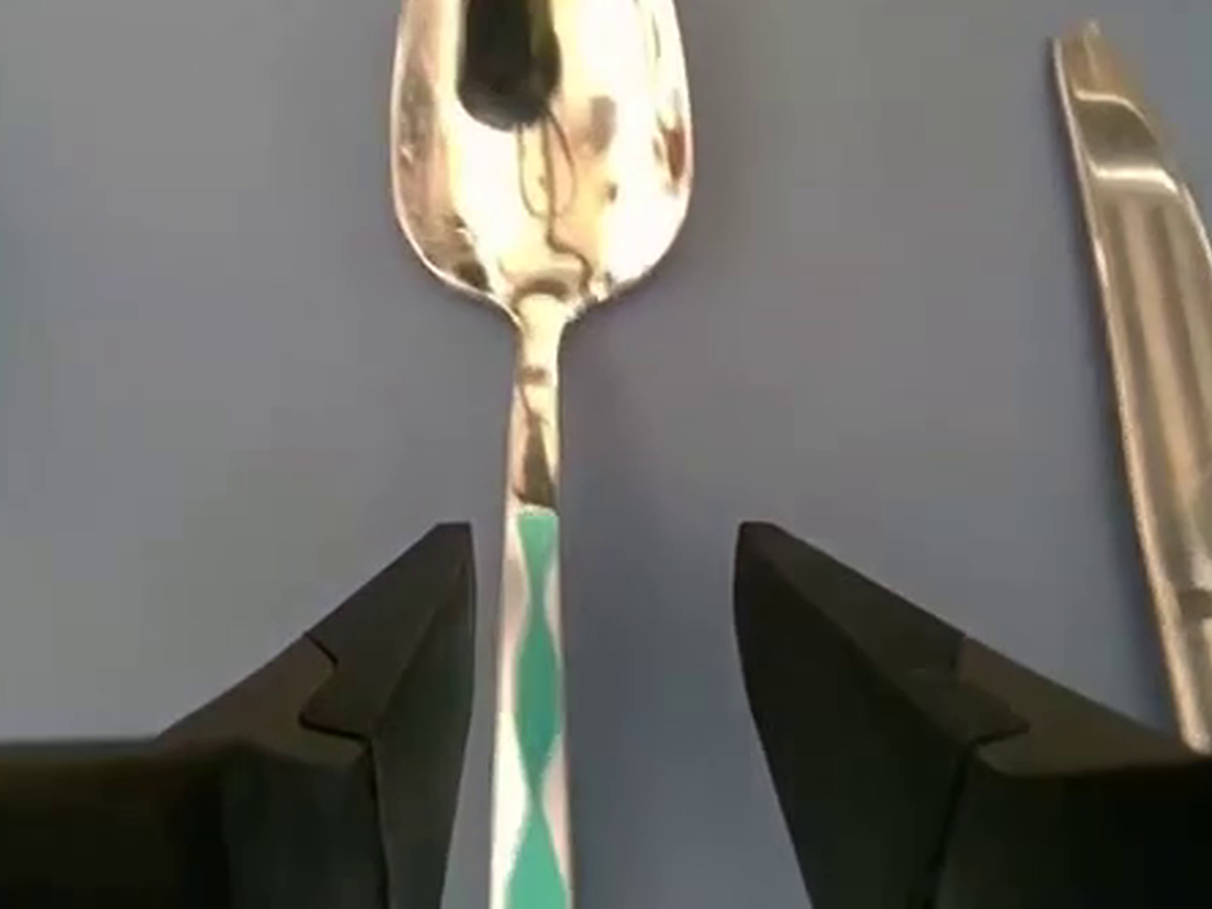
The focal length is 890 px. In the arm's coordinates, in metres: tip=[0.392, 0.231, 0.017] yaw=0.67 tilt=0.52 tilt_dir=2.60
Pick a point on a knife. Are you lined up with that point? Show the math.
Knife: pixel (1188, 391)
Spot straight below the gripper: (625, 567)
Offset right in the image ≈ 0.069 m
Offset up in the image ≈ 0.022 m
Image right, in the arm's axes = (cos(yaw), sin(yaw)) = (cos(0.67), sin(0.67)) = (0.784, 0.621)
Image up, in the arm's axes = (-sin(yaw), cos(yaw)) = (-0.621, 0.784)
Move = offset right × image right + offset up × image up = 0.069 × (0.784, 0.621) + 0.022 × (-0.621, 0.784) = (0.040, 0.060) m
Goal = tip + move = (0.392, 0.231) + (0.040, 0.060) = (0.432, 0.291) m
Distance to move = √(0.040² + 0.060²) = 0.072 m
Lined up (within 0.02 m)? 0.072 ≥ 0.02, so no
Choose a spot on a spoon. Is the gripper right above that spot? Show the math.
Spoon: pixel (539, 91)
Spot straight below the gripper: (625, 567)
Offset right in the image ≈ -0.010 m
Offset up in the image ≈ 0.063 m
Image right, in the arm's axes = (cos(yaw), sin(yaw)) = (cos(0.67), sin(0.67)) = (0.784, 0.621)
Image up, in the arm's axes = (-sin(yaw), cos(yaw)) = (-0.621, 0.784)
Move = offset right × image right + offset up × image up = -0.010 × (0.784, 0.621) + 0.063 × (-0.621, 0.784) = (-0.047, 0.043) m
Goal = tip + move = (0.392, 0.231) + (-0.047, 0.043) = (0.345, 0.274) m
Distance to move = √((-0.047)² + 0.043²) = 0.064 m
Lined up (within 0.02 m)? 0.064 ≥ 0.02, so no
